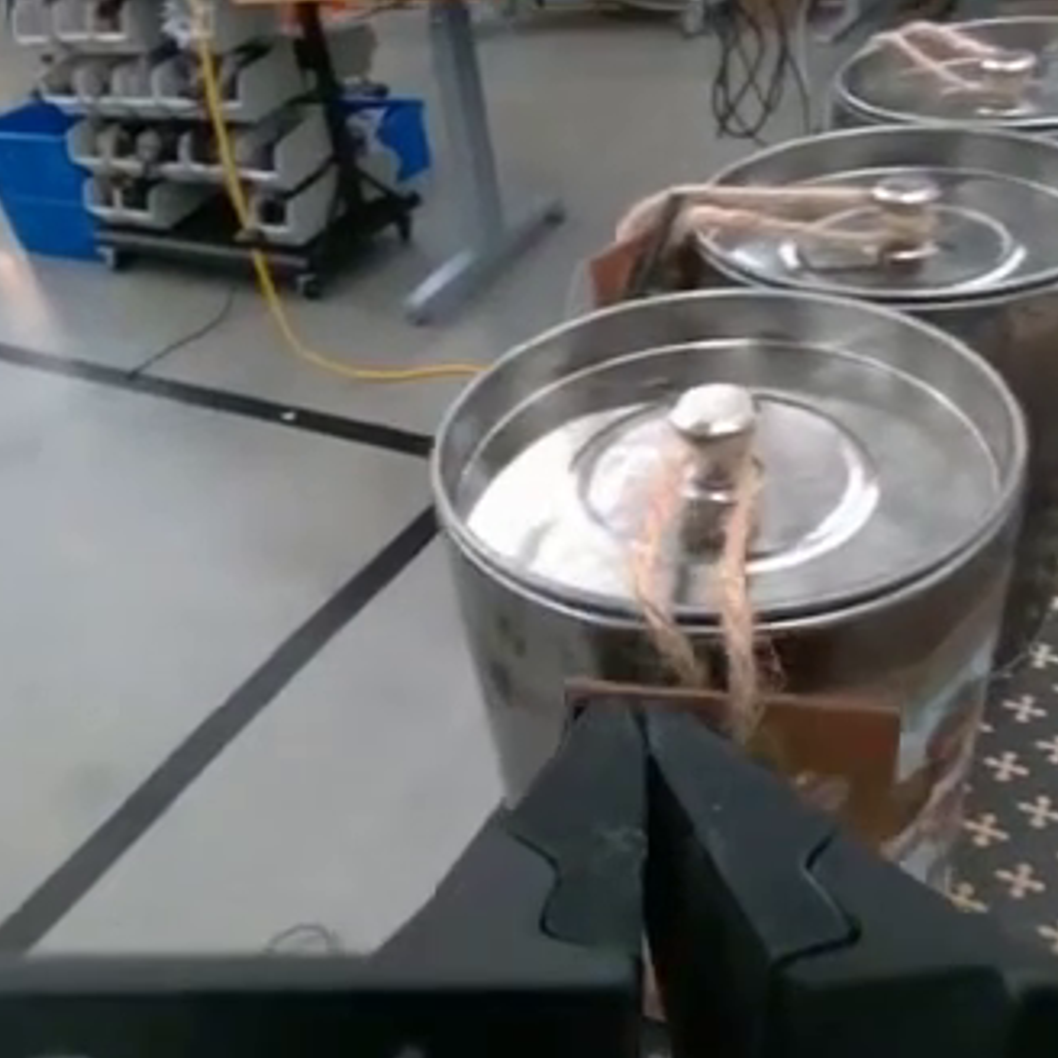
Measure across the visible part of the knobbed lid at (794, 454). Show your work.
Physical span ≈ 7.5 cm
Edge pixels: (433, 454), (1024, 454)
Apparent span = 1024 - 433 = 591 px
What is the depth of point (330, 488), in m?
2.092
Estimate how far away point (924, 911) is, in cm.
6.4
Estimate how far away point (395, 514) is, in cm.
199.9
